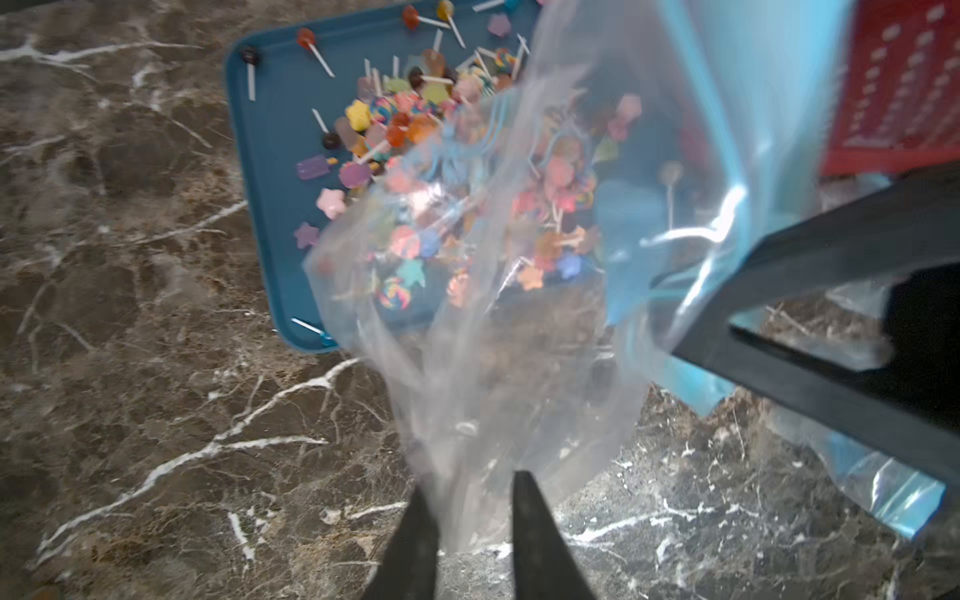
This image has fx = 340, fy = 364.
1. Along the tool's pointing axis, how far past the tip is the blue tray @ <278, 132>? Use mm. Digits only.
264
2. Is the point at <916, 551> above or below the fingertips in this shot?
below
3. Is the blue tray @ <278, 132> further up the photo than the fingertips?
yes
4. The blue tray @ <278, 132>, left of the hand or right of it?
left
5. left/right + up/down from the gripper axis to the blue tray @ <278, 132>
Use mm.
left 173; up 78
